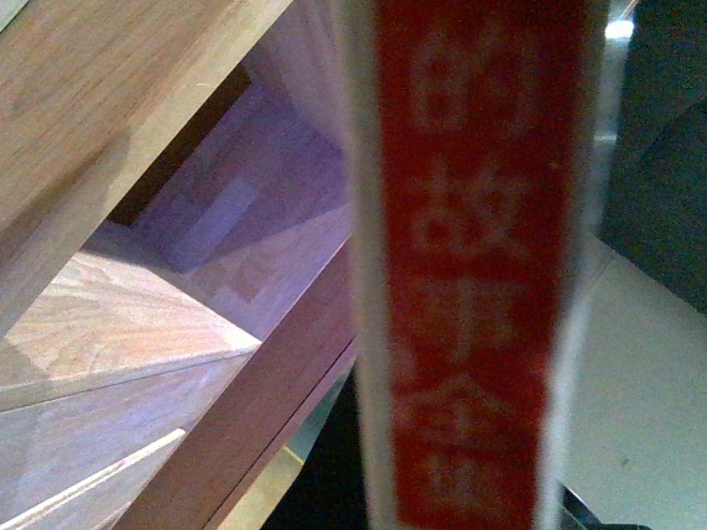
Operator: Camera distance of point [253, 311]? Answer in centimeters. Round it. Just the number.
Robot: 74
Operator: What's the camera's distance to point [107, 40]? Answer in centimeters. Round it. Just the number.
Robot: 18
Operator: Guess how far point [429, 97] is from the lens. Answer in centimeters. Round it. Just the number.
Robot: 5
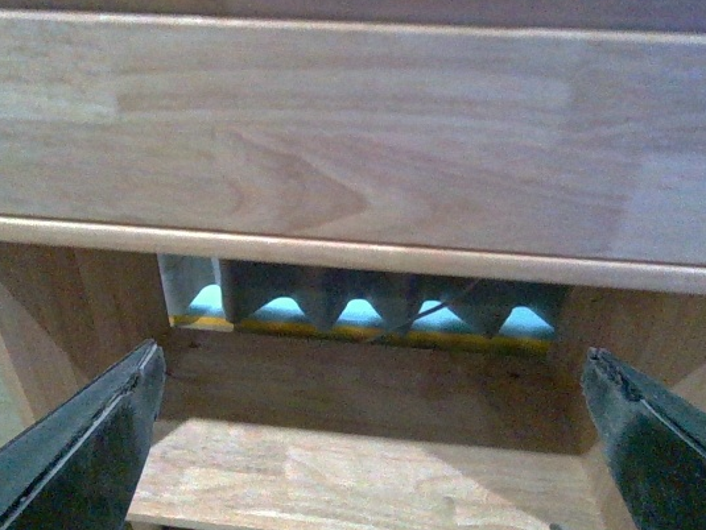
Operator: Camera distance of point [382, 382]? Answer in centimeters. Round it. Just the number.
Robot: 76
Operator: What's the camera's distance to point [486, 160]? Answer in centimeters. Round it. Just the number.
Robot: 31
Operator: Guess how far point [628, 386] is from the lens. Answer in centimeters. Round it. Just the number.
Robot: 9
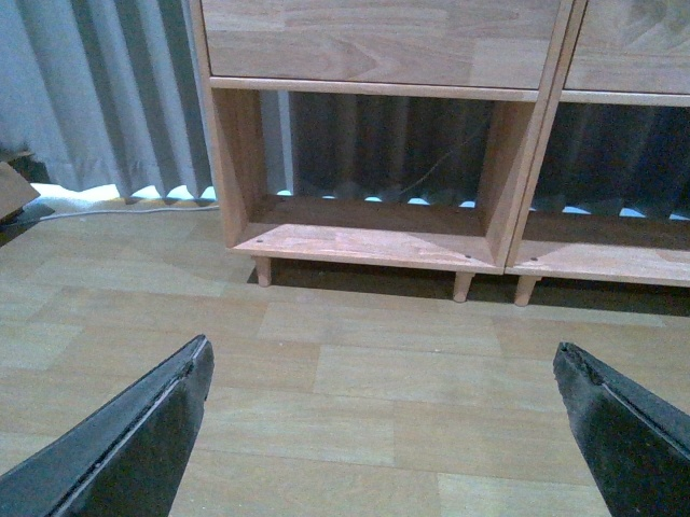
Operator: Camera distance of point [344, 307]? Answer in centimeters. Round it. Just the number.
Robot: 98
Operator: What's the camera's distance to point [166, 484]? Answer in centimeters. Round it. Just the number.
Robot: 8
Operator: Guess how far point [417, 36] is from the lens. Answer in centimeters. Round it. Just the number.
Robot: 68
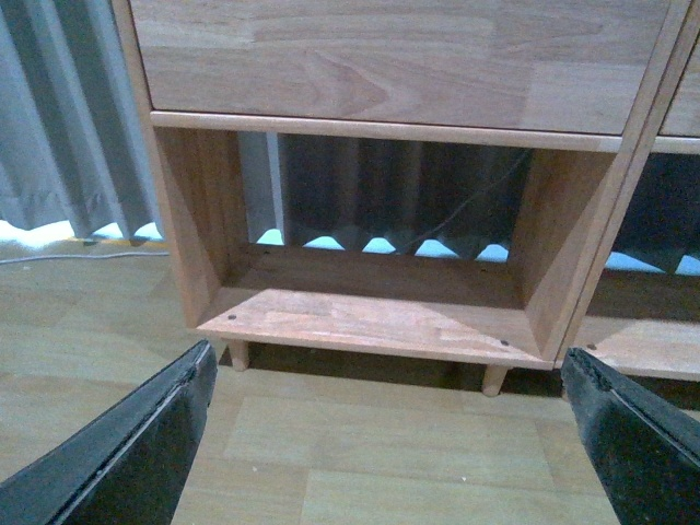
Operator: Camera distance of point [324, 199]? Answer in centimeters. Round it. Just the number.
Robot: 96
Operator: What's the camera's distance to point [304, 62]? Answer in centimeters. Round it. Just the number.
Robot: 48
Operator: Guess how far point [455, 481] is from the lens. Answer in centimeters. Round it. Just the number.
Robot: 65
